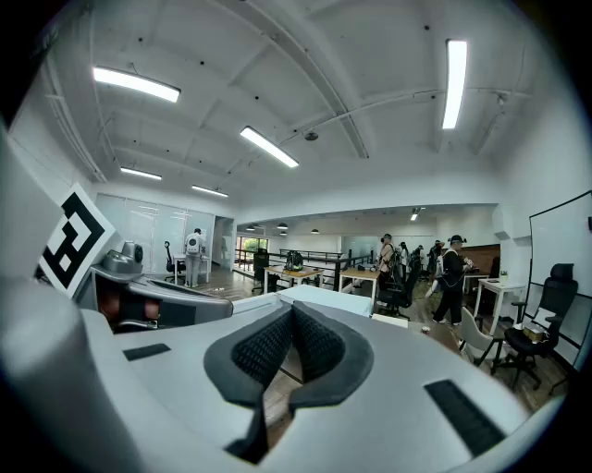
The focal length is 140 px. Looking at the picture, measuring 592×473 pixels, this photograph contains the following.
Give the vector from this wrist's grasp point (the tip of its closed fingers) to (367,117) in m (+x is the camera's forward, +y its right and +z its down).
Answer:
(1.717, 1.282, -2.058)

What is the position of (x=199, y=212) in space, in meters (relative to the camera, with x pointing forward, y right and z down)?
(4.693, -3.581, -0.833)

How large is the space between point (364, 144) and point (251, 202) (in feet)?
14.251

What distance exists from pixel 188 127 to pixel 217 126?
702mm

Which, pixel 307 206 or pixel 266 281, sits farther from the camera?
pixel 307 206

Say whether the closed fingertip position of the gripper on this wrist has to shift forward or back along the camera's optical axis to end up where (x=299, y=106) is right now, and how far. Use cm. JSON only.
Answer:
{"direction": "forward", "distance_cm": 177.8}

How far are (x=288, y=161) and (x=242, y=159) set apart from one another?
6.129 ft

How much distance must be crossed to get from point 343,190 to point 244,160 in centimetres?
280.4

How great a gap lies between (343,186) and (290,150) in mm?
1548

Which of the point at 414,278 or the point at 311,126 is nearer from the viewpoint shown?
the point at 414,278

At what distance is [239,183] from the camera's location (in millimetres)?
4912

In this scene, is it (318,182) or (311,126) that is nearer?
(311,126)

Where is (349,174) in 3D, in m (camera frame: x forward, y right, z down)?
(3.078, 1.334, -1.440)

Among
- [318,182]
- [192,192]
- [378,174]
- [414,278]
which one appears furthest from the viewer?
[192,192]

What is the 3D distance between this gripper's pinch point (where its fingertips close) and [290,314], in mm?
13

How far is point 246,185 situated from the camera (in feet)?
16.808

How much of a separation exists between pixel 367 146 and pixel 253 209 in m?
4.201

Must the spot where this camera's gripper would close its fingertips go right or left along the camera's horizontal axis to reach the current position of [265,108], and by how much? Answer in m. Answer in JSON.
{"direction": "left", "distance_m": 0.477}

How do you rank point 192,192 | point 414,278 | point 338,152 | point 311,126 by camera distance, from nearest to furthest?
point 414,278 → point 311,126 → point 338,152 → point 192,192

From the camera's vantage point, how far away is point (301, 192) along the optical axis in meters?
3.914

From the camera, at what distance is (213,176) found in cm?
435.3

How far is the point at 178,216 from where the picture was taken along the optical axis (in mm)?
4071

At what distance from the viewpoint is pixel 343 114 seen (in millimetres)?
1541

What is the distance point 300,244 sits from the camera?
5241 millimetres

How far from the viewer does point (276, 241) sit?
17.893 feet

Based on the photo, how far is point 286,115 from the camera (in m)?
2.084

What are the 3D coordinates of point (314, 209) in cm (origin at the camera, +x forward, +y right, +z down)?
(359.7, 55.7, -64.7)
